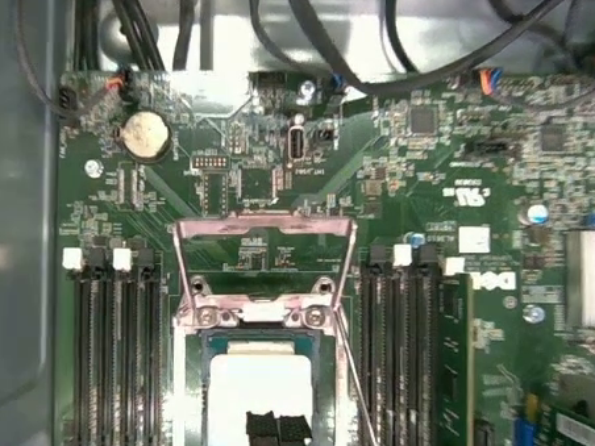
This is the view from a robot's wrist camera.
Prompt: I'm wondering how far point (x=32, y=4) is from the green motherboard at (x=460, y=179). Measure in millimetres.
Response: Roughly 197 mm

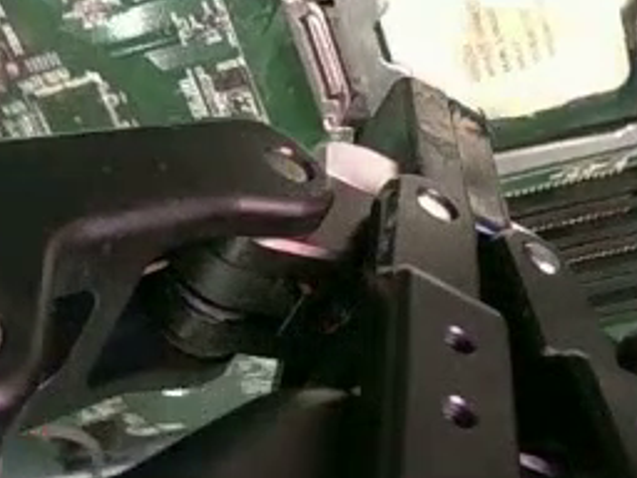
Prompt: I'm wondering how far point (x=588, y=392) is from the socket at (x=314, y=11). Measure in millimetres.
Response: Roughly 112 mm

